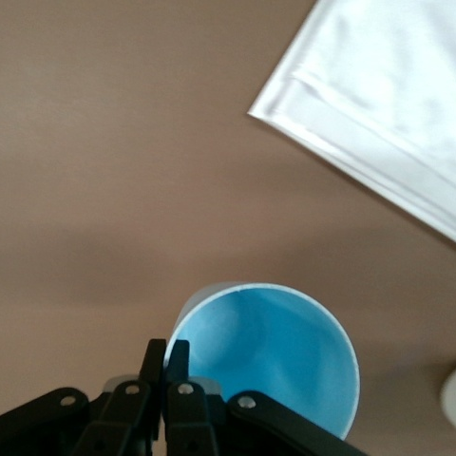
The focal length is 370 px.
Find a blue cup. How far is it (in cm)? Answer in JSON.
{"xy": [262, 337], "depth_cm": 20.7}
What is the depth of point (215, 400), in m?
0.119
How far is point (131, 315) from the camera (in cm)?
36.3
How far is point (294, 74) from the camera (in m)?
0.297
